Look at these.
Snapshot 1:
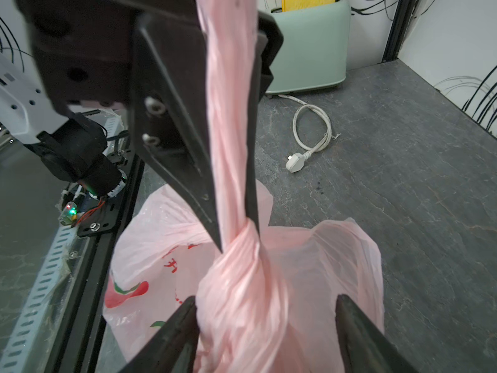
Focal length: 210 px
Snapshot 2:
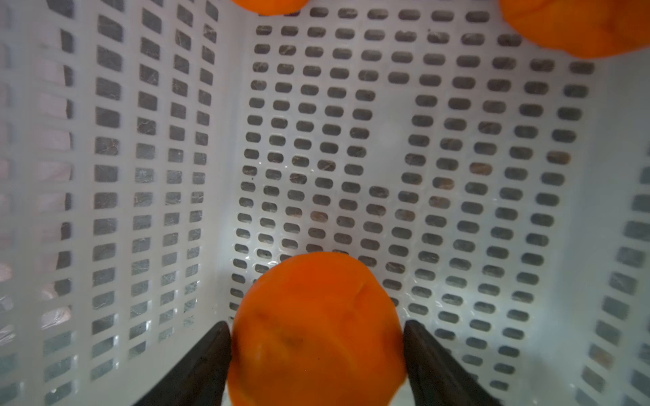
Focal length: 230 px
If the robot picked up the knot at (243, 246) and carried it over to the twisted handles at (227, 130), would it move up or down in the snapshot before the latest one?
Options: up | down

up

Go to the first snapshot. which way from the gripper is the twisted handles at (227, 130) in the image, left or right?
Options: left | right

left

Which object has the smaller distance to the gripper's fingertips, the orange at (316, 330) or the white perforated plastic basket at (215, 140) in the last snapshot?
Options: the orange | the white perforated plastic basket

the orange

